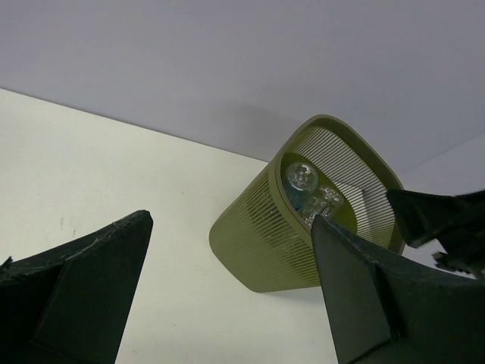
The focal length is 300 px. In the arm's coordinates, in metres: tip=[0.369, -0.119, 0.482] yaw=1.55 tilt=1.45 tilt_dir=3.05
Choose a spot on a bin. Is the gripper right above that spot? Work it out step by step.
Bin: at (258, 243)
Going straight down, the gripper lands at: (104, 319)
Error right in the picture ≈ 0.190 m
Error up in the picture ≈ 0.112 m
Picture right, in the arm's axes = (cos(yaw), sin(yaw)) = (cos(1.55), sin(1.55)) = (0.021, 1.000)
Picture up, in the arm's axes = (-sin(yaw), cos(yaw)) = (-1.000, 0.021)
Move = error right × picture right + error up × picture up = 0.190 × (0.021, 1.000) + 0.112 × (-1.000, 0.021) = (-0.108, 0.192) m
Target = tip + move = (0.369, -0.119) + (-0.108, 0.192) = (0.261, 0.073) m
Distance to move = √((-0.108)² + 0.192²) = 0.220 m
Lined up (within 0.02 m)? 0.220 ≥ 0.02, so no
